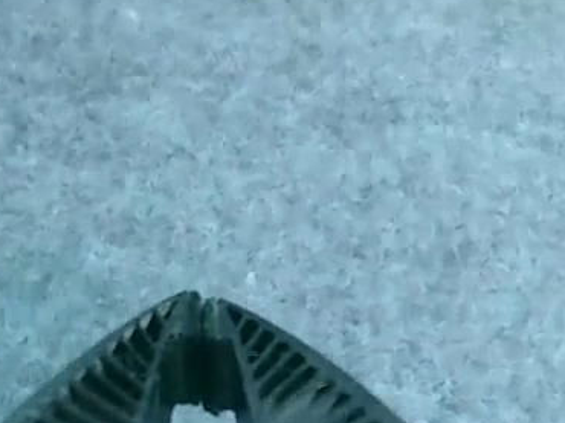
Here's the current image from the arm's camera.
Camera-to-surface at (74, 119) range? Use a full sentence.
The surface at (74, 119) has a depth from the camera of 0.179 m.

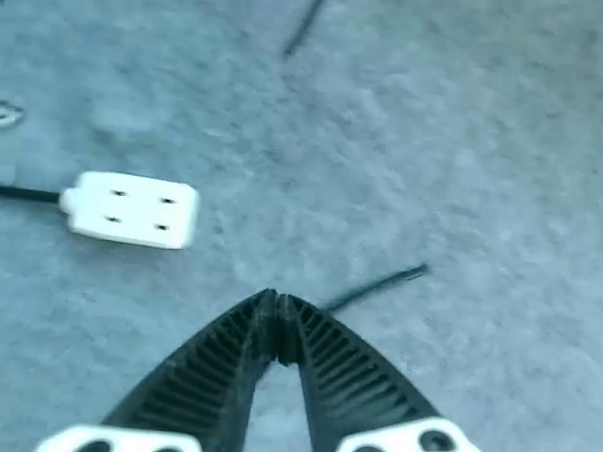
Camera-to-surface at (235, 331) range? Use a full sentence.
The surface at (235, 331) has a depth from the camera of 0.109 m.

